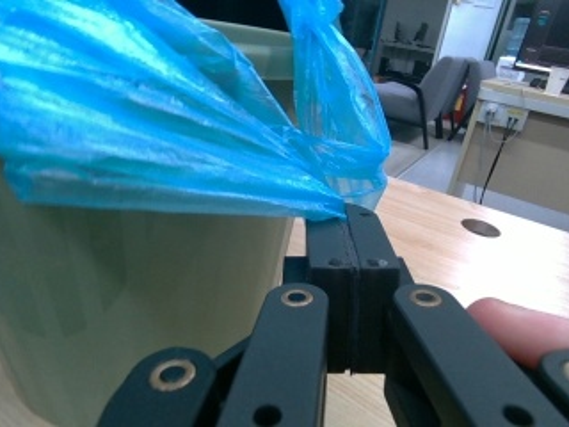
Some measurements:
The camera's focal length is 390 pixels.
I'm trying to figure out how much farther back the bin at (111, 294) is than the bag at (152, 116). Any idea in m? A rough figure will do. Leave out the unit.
0.06
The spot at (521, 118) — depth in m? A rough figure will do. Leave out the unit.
1.41
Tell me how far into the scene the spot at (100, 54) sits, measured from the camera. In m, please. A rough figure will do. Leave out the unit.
0.09
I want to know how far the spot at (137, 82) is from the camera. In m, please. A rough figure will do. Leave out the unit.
0.09
